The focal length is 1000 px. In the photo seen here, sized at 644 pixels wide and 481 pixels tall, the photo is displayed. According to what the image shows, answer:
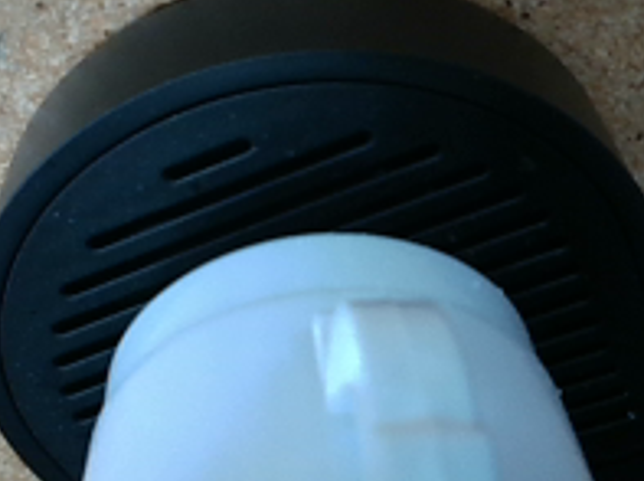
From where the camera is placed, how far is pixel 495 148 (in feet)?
0.491

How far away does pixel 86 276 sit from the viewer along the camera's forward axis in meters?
0.160

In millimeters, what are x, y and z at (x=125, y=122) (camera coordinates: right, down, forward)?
(-28, -17, 144)

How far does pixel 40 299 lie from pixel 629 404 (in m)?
0.107

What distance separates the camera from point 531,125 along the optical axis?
0.148 m

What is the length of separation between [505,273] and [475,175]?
0.070 ft

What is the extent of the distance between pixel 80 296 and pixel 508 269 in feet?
0.230

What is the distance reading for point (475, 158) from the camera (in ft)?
0.494

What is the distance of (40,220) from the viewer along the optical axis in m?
0.153

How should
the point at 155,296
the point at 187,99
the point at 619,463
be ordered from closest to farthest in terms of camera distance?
the point at 187,99
the point at 155,296
the point at 619,463

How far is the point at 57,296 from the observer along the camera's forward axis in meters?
0.162

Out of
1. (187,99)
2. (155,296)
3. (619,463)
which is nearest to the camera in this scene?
(187,99)

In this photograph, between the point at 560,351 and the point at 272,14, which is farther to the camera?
the point at 560,351

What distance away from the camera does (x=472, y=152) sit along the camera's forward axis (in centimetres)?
15.0

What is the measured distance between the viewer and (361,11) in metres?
0.149

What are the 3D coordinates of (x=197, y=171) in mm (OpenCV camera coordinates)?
(-19, -10, 149)

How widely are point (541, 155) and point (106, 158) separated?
0.065 metres

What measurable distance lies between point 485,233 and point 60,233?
0.067 meters

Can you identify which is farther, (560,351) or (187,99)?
(560,351)

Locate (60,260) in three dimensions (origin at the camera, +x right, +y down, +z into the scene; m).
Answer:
(-0.041, 0.003, 0.158)

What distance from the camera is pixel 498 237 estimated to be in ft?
0.527

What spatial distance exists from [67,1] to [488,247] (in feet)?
0.260

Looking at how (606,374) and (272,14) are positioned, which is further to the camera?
(606,374)
